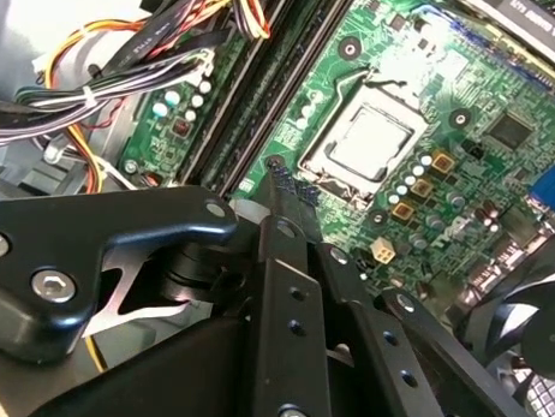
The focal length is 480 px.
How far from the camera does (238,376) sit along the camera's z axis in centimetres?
7.5

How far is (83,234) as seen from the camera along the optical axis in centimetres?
8.3

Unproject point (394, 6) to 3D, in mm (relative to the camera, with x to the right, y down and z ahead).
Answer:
(56, -98, 238)

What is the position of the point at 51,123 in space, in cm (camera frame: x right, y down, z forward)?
(-9.4, -3.5, 19.3)

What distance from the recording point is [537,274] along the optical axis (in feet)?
0.84

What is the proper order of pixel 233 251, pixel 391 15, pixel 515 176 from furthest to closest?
pixel 515 176, pixel 391 15, pixel 233 251

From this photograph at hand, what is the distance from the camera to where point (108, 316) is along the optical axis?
3.66 inches

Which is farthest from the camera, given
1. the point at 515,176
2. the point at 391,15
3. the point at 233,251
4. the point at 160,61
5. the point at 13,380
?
the point at 515,176

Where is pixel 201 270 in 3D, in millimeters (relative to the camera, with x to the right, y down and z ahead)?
(-18, 14, 108)

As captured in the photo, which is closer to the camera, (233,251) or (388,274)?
(233,251)

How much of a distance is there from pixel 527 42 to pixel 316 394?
165mm

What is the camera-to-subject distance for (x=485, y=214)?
0.30m

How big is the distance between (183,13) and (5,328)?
148 mm

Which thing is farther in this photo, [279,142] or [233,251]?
[279,142]

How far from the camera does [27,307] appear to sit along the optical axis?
6.4cm

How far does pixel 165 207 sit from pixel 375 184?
196mm

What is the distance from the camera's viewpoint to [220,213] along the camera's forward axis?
113 mm

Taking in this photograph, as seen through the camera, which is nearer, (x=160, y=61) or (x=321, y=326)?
(x=321, y=326)

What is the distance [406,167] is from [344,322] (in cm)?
19.9

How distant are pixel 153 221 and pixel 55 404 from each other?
0.05 m

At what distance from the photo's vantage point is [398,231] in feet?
1.00

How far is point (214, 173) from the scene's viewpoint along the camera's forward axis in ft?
0.89

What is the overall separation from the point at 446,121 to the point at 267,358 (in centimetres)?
23.1
